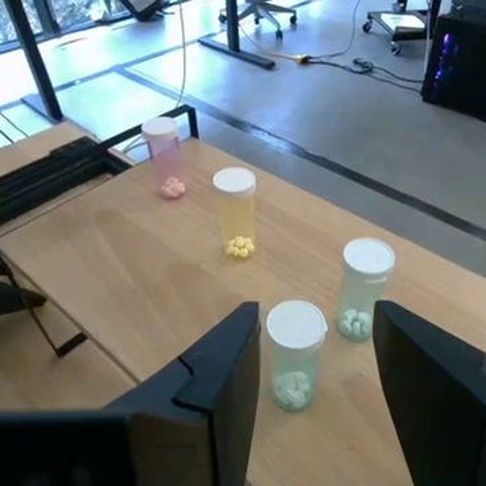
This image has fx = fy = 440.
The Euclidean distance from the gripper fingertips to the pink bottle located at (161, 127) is 25.4 centimetres.
